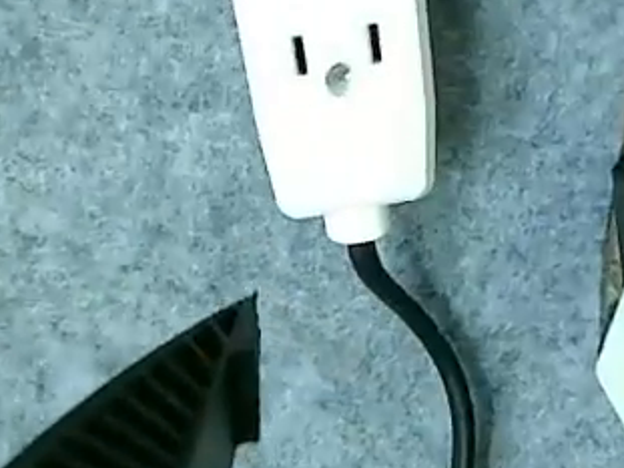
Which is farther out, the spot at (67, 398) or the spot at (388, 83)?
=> The spot at (67, 398)
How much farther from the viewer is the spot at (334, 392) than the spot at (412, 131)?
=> 4.7cm
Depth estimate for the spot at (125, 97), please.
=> 16.3cm
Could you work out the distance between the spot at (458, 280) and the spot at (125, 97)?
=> 7.6cm
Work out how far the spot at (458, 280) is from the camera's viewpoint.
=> 18.6cm
